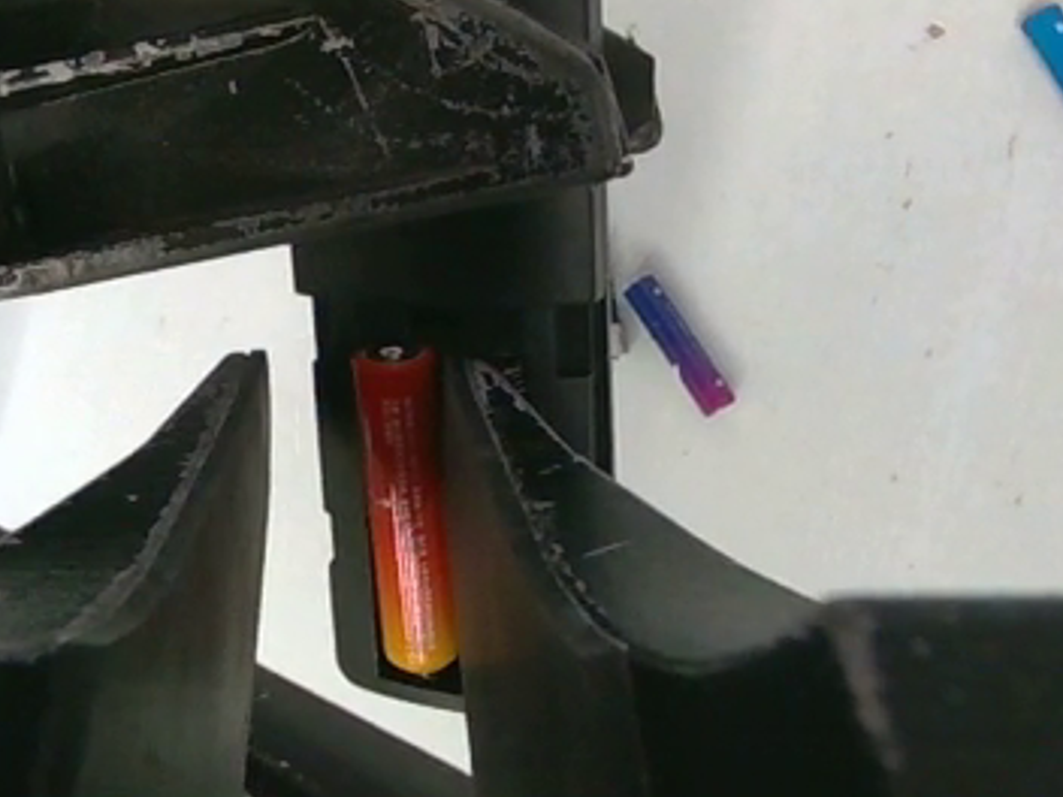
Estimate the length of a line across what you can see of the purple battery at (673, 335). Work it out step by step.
Real size ≈ 4.4 cm
Endpoints: (634, 279), (724, 408)
Size in the image = √((724 - 634)² + (408 - 279)²) = 157 px
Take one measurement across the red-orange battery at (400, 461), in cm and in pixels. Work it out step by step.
Real size ≈ 4.4 cm
Endpoints: (392, 345), (417, 676)
Size in the image = √((417 - 392)² + (676 - 345)²) = 332 px
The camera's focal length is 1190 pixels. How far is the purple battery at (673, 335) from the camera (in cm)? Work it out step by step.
Depth = focal length · real size / size in the image = 1190 · 4.4 / 157 = 33.4 cm
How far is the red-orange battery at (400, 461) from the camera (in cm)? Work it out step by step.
Depth = focal length · real size / size in the image = 1190 · 4.4 / 332 = 15.8 cm
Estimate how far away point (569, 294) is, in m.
0.14
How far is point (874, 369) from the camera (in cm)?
32.0
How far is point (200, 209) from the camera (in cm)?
14.1
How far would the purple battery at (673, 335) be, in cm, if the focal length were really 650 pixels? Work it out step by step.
Depth = focal length · real size / size in the image = 650 · 4.4 / 157 = 18.2 cm
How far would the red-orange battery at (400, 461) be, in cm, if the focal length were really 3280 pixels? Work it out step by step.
Depth = focal length · real size / size in the image = 3280 · 4.4 / 332 = 43.5 cm
